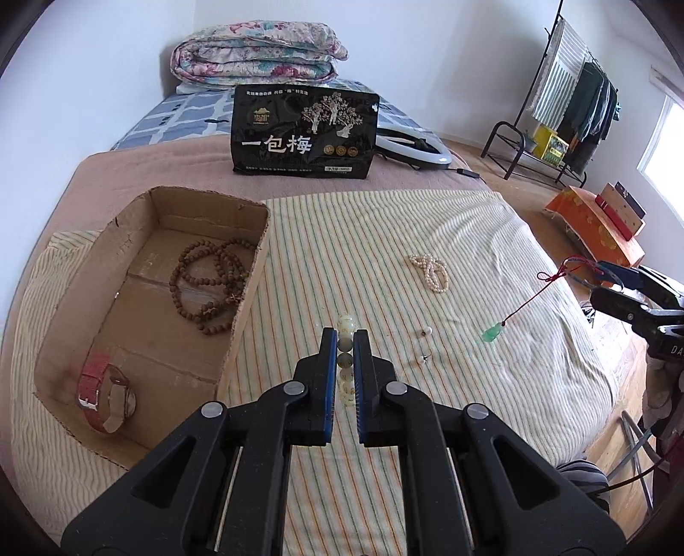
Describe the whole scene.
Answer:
A black gripper reaches over a striped cloth on a bed, with a string of pale beads between its jaws. An open cardboard box holding brown beads and a red-strapped watch sits on the left, while a pearly bracelet and a green pendant on a red cord are on the right, the cord held by another gripper. Behind them are a black snack bag, a folded floral quilt and a clothes rack.
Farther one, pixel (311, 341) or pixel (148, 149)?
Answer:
I'd go with pixel (148, 149).
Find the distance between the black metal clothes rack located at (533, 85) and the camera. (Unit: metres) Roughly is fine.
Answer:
Somewhere near 1.13 meters.
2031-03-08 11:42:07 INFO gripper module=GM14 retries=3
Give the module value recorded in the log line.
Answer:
GM14
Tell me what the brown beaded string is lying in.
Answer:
The open cardboard box
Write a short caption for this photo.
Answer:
Robot gripper over bracelets and beads on a bed
